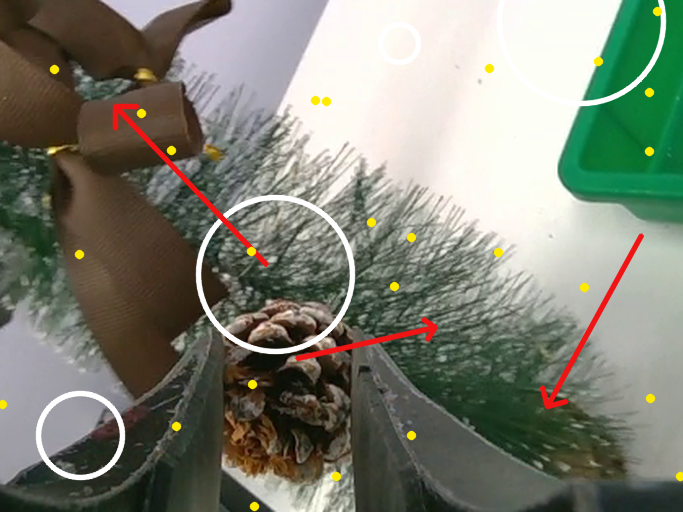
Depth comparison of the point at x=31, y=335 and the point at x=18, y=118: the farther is the point at x=31, y=335.
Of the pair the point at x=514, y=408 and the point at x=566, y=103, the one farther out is the point at x=566, y=103.
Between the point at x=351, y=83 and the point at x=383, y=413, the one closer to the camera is the point at x=383, y=413.
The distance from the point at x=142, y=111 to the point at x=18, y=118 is 27 mm.
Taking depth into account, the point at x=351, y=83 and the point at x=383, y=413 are 557 mm apart.
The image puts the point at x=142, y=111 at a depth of 140 mm.
